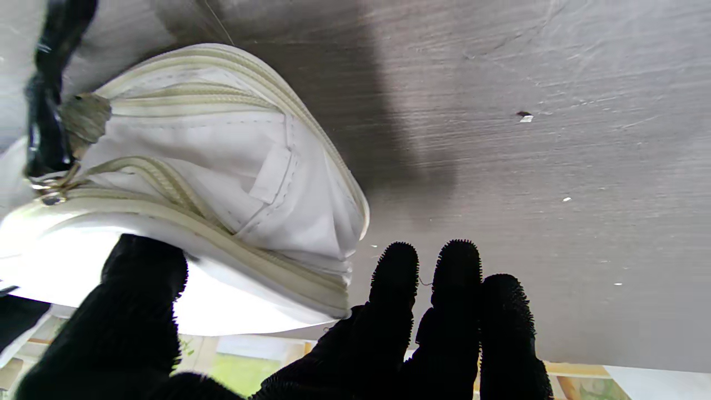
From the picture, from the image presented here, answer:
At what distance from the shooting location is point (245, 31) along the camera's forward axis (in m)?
0.104

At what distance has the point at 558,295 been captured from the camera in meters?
0.256

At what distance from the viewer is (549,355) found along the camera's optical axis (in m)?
0.441

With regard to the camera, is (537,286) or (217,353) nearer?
(537,286)

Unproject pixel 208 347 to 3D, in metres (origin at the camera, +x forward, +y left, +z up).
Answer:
(0.655, 0.300, -0.291)

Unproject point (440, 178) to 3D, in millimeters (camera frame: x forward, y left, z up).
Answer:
(155, -48, 17)

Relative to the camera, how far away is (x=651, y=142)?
0.118 meters

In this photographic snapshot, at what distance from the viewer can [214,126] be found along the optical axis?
9.9 cm

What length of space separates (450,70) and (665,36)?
0.198 feet

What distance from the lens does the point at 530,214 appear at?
6.65 inches

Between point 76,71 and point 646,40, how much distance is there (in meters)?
0.211

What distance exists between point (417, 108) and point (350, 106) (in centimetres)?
2.7

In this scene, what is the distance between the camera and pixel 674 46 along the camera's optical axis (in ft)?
0.290

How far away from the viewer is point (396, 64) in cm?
10.7

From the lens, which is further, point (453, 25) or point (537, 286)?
point (537, 286)

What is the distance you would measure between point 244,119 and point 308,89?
0.094ft

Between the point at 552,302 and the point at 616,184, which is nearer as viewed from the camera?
the point at 616,184

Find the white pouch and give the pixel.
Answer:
[221,183]
